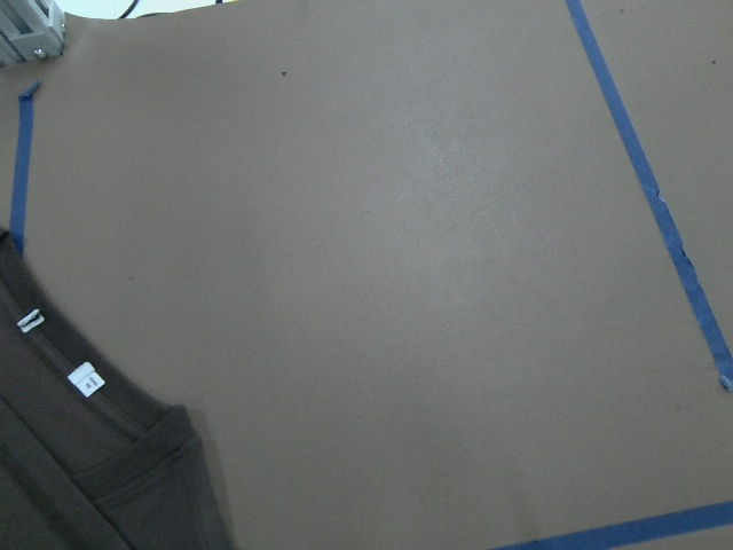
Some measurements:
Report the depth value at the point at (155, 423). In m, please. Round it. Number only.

0.29

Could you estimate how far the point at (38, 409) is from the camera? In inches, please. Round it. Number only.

12

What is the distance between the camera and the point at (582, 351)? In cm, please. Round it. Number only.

29

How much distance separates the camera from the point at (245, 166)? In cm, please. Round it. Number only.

35

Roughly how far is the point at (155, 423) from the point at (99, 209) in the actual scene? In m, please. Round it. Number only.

0.15

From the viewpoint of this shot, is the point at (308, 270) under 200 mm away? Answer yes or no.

no

